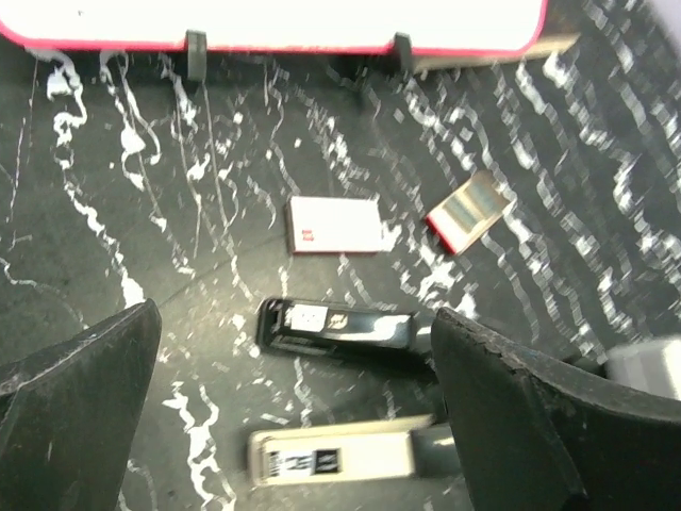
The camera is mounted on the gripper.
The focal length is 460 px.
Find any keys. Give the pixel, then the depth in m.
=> I can't see the keys here.
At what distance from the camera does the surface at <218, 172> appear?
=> Estimated at 0.324 metres.
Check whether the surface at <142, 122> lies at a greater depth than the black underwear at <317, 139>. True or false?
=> I can't answer that: there isn't a black underwear in the photo.
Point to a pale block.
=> <335, 458>
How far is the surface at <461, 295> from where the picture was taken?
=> Maybe 0.377 metres.
